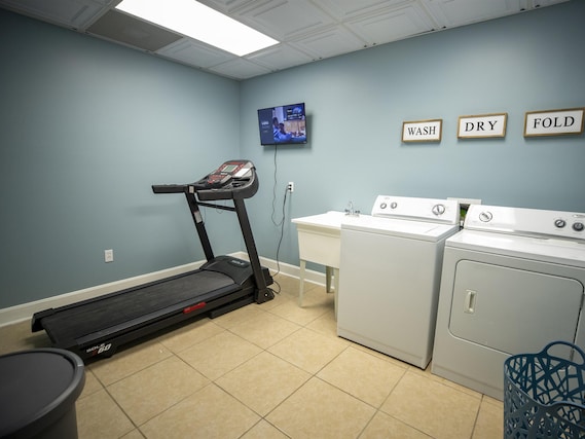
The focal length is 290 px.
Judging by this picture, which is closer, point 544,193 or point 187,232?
point 544,193

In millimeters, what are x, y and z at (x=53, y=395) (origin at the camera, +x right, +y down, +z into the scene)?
(-730, 540, 926)

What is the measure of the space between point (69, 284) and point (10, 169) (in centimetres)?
111

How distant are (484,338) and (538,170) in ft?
4.22

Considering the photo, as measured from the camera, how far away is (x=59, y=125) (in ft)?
8.80

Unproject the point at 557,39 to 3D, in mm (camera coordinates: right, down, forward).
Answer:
(1806, -1223, 1882)

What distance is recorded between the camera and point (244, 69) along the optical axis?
351 centimetres

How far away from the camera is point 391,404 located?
1649mm

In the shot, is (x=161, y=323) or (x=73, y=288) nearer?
(x=161, y=323)

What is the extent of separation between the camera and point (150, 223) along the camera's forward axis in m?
3.34

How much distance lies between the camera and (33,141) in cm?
258

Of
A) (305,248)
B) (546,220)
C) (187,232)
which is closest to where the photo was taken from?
(546,220)

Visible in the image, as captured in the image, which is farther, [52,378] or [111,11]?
[111,11]

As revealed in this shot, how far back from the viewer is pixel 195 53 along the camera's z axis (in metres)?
3.08

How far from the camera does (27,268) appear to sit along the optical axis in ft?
8.62

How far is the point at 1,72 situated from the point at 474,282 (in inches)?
149

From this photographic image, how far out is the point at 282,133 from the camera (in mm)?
3479

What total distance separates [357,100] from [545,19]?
147 centimetres

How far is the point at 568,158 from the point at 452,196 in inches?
29.9

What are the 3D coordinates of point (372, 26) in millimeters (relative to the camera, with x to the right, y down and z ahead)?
(658, -1576, 2332)

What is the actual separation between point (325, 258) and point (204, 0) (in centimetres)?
217

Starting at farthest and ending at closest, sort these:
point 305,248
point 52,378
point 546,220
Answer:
1. point 305,248
2. point 546,220
3. point 52,378

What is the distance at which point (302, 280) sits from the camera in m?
2.76
